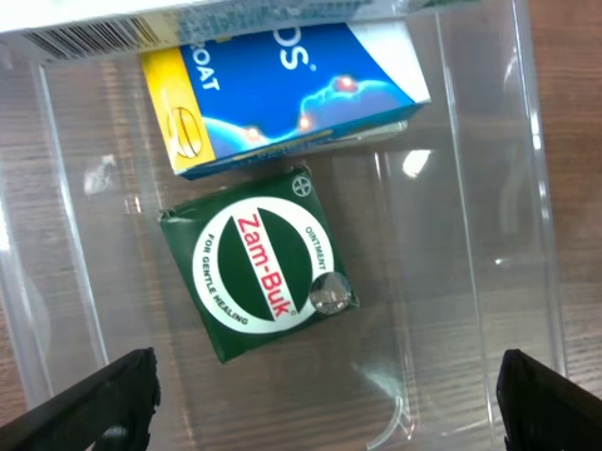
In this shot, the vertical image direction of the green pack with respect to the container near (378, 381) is up.
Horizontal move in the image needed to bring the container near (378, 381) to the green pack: left.
